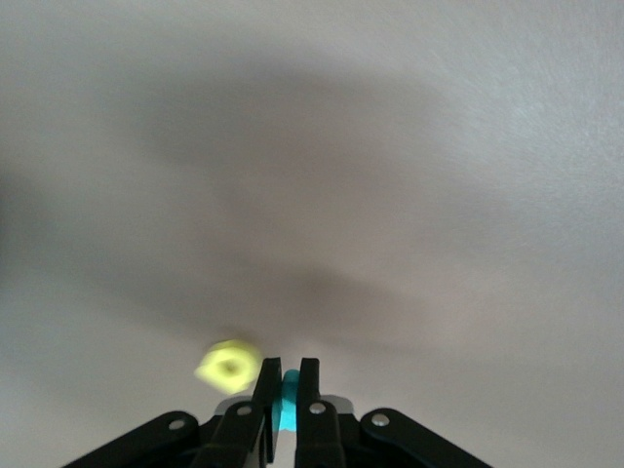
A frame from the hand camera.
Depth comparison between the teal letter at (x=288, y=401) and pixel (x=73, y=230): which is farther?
Pixel (x=73, y=230)

